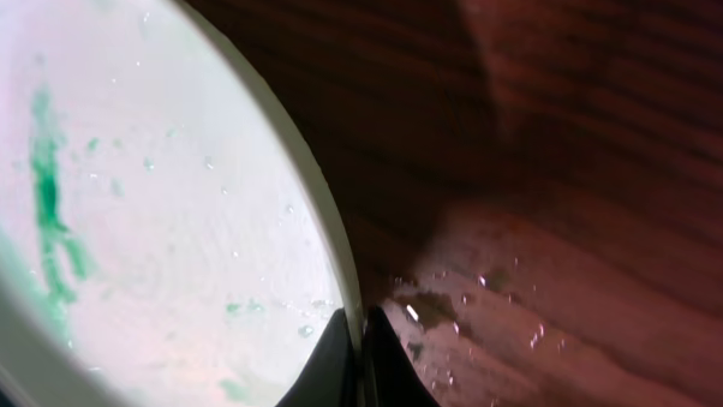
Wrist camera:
Operator: dist the wooden table at [548, 319] to the spot at [579, 133]?
Robot: Roughly 0.056 m.
Operator: Camera-to-spot at [700, 70] range?
Robot: Roughly 0.090 m.
Operator: In this picture, how far from the camera is the plate at [151, 223]?
Robot: Roughly 0.112 m.
Operator: distance camera the wooden table at [548, 319]
Robot: Roughly 0.119 m.
Operator: Tell me how far into the scene the spot at [579, 133] sits, measured from the camera.
Robot: Roughly 0.101 m.
Operator: Would the spot at [255, 220] be farther from the viewpoint than the spot at [368, 165]? Write 1 for yes and 0 for no.
Robot: 0
Operator: The spot at [87, 37] — depth?
Robot: Roughly 0.097 m.
